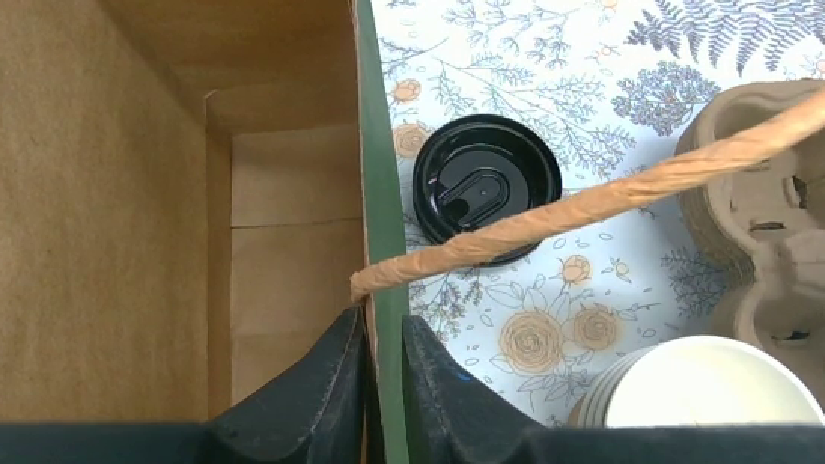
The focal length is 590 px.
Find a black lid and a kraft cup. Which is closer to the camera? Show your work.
Black lid: pixel (485, 167), depth ≈ 37.0 cm
Kraft cup: pixel (699, 378), depth ≈ 24.0 cm
Depths: 24.0 < 37.0
Closer to the camera: kraft cup
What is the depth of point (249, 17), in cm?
26.8
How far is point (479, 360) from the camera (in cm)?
37.1
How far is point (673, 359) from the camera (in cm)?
24.0
